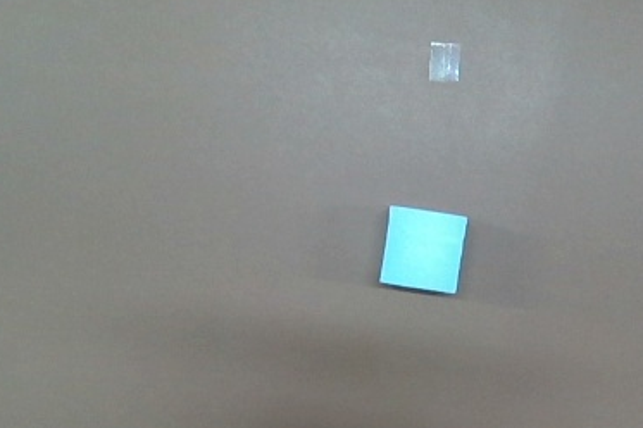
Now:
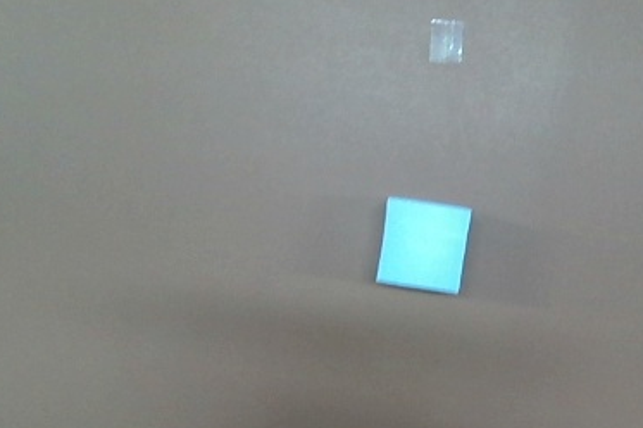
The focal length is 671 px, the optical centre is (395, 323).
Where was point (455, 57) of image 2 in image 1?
[453, 77]
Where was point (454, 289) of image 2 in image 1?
[451, 290]
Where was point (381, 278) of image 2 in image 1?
[384, 281]
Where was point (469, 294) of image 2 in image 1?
[466, 295]
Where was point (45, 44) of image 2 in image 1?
[73, 62]
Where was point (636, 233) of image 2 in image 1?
[621, 240]
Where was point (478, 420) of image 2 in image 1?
[474, 415]
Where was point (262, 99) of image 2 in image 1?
[274, 114]
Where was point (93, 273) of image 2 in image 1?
[114, 276]
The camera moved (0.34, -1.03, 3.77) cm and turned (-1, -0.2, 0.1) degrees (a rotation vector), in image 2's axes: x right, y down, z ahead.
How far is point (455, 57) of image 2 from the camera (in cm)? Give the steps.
Same point in image 1: (453, 77)
Lens distortion: small
Corrected for the turn = (453, 77) rotated by (1, 0.2, -0.1) degrees = (455, 63)
Parallax in y = 63 - 57 = 6 px, too small to triangulate
Estimated depth: about 50.8 cm
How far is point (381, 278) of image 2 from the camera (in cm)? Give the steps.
Same point in image 1: (384, 281)
Lens distortion: small
Corrected for the turn = (384, 281) rotated by (1, 0.2, -0.1) degrees = (386, 269)
Parallax in y = 269 - 278 = -9 px, too small to triangulate
Estimated depth: about 49.4 cm
